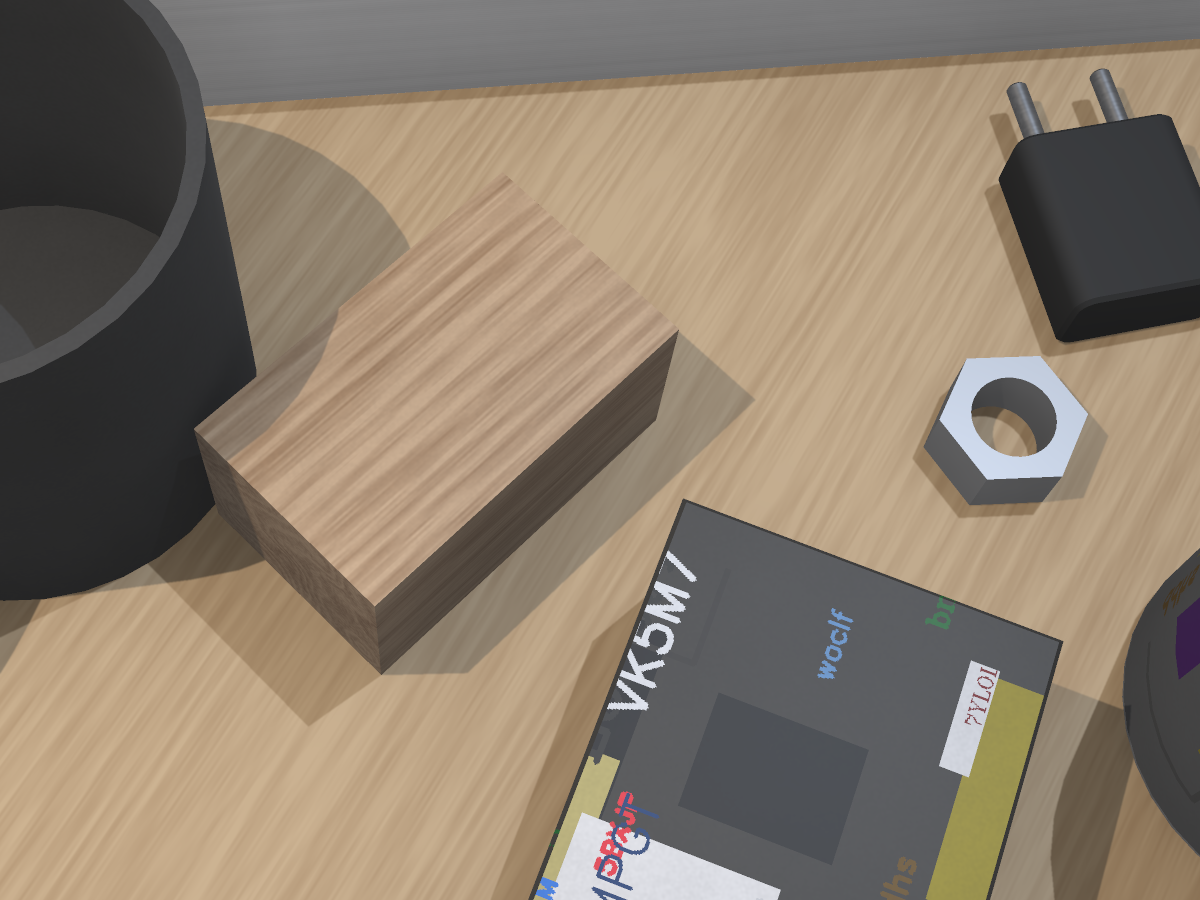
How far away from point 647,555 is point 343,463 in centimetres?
6.9

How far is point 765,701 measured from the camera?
30.7 centimetres

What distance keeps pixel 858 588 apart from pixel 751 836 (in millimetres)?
46

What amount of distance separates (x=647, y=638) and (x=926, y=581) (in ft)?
0.266

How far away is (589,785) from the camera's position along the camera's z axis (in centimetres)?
29.9

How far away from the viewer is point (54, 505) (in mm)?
317

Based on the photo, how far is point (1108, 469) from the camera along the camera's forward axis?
38.1cm

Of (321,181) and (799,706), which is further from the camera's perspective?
(321,181)

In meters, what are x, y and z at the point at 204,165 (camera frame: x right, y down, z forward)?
(-0.060, -0.043, 0.291)

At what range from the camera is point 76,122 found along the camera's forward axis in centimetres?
35.1

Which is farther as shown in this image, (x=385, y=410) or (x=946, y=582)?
(x=946, y=582)

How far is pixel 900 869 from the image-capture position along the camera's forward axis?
11.72 inches

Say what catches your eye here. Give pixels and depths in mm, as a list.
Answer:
- nut (1017, 395): 378 mm
- block (438, 419): 330 mm

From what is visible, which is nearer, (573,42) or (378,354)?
(378,354)

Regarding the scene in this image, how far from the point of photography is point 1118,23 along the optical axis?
41.5 cm

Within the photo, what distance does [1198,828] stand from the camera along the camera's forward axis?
34.0 centimetres

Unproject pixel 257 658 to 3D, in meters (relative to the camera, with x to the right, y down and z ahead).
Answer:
(-0.063, 0.039, 0.352)
